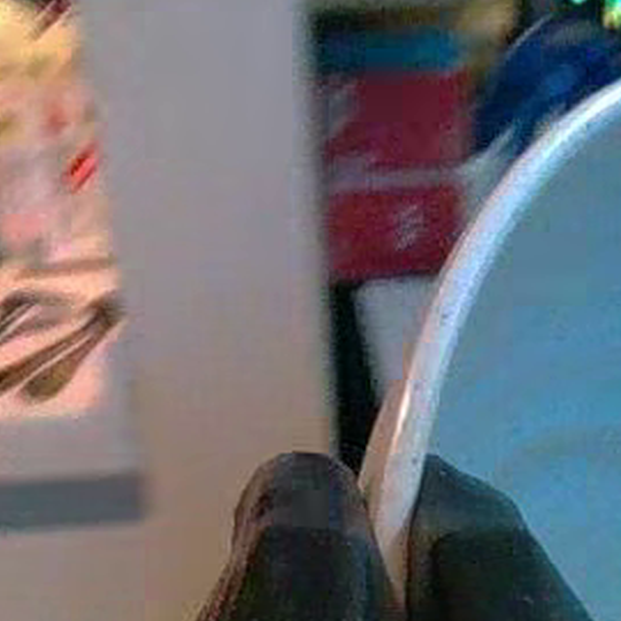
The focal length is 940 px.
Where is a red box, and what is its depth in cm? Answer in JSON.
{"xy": [387, 118], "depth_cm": 96.4}
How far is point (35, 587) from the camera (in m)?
0.514
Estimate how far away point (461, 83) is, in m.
0.959
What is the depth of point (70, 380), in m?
0.504
